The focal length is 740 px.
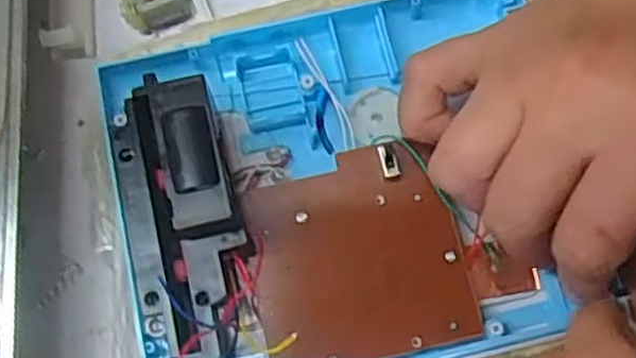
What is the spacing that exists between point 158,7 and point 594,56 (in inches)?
7.28

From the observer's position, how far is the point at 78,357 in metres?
0.292

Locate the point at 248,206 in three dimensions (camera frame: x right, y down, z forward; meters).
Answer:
(-0.024, 0.010, 0.260)

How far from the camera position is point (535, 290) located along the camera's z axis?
0.851ft

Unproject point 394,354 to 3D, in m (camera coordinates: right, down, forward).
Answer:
(0.026, 0.059, 0.247)

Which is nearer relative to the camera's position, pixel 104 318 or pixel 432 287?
pixel 432 287

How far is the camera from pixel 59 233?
0.997ft

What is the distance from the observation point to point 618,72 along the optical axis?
0.687ft

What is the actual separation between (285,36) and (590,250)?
13.6cm

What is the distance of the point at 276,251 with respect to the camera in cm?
25.7

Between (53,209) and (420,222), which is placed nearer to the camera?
(420,222)

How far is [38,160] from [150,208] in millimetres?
88

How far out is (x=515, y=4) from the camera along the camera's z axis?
11.01 inches

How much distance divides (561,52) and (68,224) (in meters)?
0.202

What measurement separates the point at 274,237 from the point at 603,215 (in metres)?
0.108

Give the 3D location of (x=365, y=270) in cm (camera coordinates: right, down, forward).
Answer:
(1.7, 3.2, 25.6)

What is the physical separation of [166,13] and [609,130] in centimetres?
19.6

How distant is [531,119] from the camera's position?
0.723ft

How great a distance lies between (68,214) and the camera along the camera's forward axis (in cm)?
30.5

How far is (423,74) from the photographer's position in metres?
0.243

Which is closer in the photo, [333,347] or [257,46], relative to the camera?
[333,347]
